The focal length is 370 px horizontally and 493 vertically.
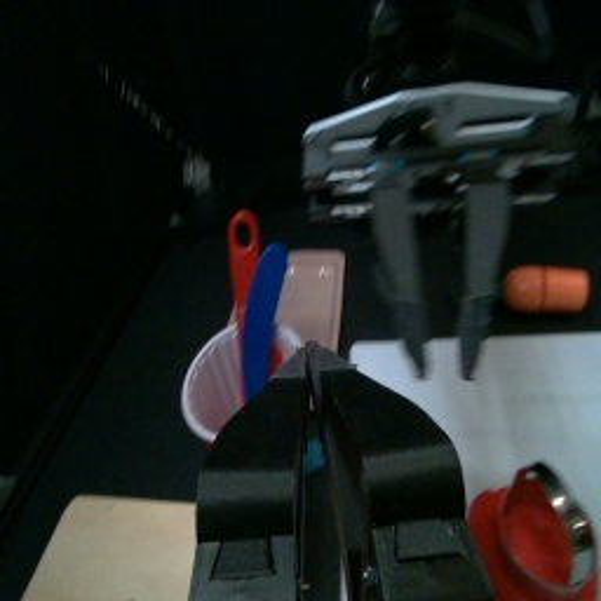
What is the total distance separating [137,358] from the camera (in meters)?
0.535

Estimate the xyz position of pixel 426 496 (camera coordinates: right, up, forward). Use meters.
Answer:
(0.024, -0.028, 0.071)

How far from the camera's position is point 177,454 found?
0.415m

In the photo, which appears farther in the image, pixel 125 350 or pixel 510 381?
pixel 125 350

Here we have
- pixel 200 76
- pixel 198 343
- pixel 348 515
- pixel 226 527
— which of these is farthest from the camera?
pixel 200 76

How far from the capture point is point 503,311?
46.2 centimetres

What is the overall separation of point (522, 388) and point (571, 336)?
8.6cm

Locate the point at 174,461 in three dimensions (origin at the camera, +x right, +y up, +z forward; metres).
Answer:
(-0.141, -0.134, 0.410)

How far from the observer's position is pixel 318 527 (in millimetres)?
337

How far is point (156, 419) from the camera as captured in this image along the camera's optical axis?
0.455 m

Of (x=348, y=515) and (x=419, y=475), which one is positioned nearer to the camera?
(x=419, y=475)

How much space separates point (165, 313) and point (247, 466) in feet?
1.829

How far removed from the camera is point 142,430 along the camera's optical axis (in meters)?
0.449

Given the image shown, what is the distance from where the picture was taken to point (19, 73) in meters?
0.441

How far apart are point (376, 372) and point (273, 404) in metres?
0.360

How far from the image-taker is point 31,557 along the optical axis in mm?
372

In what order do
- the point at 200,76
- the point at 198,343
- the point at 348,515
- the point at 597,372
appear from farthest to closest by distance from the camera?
1. the point at 200,76
2. the point at 198,343
3. the point at 597,372
4. the point at 348,515

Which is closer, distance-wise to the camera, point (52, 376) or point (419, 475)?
point (419, 475)

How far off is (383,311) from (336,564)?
265mm

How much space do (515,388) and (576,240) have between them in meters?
0.242

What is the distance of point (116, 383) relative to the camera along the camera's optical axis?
20.06 inches

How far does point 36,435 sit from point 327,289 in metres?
0.406

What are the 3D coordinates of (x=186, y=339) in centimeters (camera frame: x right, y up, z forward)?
(-16.8, -4.1, 54.1)
